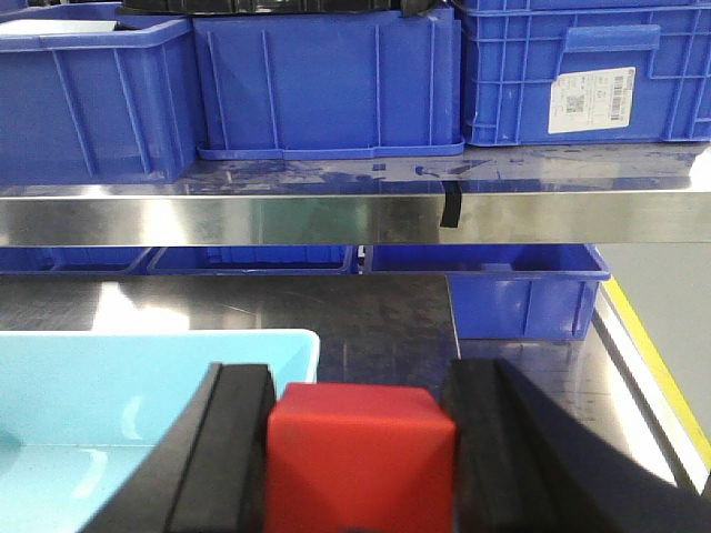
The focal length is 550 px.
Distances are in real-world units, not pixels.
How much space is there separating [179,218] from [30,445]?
25.3 cm

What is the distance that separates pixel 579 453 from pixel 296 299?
20.31 inches

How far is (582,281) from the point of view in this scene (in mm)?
1091

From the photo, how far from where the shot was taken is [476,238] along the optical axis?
0.575 metres

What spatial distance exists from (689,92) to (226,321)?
0.618 meters

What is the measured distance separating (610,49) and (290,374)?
0.546m

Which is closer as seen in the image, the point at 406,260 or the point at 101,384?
the point at 101,384

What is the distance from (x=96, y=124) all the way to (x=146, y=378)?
1.163ft

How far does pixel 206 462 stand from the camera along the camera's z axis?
0.082 m

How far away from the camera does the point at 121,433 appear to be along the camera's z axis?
407 mm

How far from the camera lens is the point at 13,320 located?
57.1cm

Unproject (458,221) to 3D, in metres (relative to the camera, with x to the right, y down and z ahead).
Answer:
(0.105, -0.027, 0.564)

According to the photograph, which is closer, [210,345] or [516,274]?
[210,345]

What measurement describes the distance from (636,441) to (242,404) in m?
1.006

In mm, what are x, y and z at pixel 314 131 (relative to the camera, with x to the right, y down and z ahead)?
(-54, -151, 714)

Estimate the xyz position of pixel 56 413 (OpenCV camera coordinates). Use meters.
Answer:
(-0.217, 0.121, 0.401)

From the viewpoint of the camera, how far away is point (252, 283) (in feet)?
2.037

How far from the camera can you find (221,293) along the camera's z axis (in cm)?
60.6

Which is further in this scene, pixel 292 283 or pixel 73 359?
pixel 292 283

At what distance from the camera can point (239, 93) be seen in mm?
695

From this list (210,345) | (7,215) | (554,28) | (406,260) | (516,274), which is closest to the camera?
(210,345)

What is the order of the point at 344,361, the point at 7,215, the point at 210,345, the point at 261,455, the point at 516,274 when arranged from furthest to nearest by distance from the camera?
the point at 516,274 → the point at 7,215 → the point at 344,361 → the point at 210,345 → the point at 261,455

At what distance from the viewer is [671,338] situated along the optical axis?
1.727 meters
